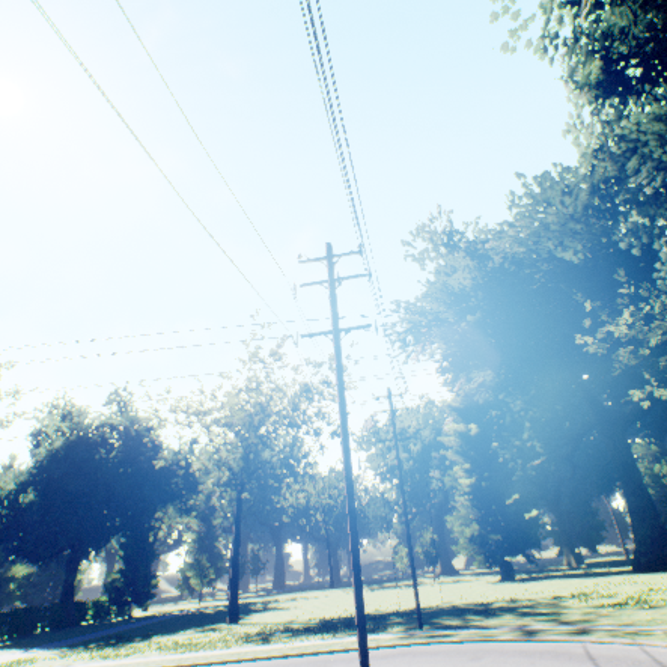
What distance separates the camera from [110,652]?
2826cm

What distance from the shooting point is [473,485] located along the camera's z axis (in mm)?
54016

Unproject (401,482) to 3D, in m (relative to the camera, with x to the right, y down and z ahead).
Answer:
(3.72, 7.93, 26.27)

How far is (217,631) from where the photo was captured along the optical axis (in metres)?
33.3

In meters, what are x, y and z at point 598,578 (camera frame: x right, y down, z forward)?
(22.13, 20.27, 40.25)

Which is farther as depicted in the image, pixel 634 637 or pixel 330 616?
pixel 330 616

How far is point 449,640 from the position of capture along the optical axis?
19348 millimetres

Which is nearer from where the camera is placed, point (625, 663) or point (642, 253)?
point (625, 663)

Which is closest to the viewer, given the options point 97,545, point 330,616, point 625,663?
point 625,663

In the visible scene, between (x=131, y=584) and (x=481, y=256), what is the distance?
56.8 m

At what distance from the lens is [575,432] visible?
4979 cm

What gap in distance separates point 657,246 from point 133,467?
61.3 m

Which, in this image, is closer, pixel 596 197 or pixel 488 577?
pixel 596 197

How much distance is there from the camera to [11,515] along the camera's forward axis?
5199cm

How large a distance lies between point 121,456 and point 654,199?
58787mm

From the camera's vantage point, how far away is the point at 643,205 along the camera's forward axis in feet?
67.1

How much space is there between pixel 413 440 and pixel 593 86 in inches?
2597

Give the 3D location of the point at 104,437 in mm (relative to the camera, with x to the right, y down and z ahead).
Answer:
(-25911, 11635, 57040)

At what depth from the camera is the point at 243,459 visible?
4135 cm

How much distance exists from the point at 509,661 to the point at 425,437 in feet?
215

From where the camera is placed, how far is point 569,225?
21.5m

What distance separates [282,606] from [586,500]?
40068 mm

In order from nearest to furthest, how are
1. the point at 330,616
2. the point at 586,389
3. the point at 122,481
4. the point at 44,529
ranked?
the point at 330,616 < the point at 586,389 < the point at 44,529 < the point at 122,481
